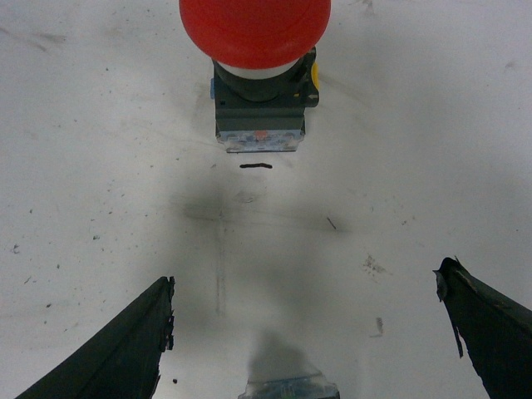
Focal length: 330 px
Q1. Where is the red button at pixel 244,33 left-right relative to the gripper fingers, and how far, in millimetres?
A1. 13 millimetres to the left

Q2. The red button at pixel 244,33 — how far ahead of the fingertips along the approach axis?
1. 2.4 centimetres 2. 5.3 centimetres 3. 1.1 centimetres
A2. 3

